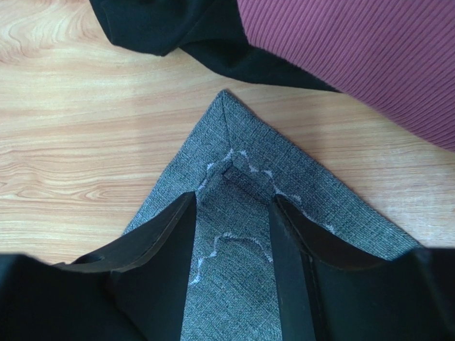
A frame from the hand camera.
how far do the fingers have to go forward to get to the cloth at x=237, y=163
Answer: Looks like 0.018 m.
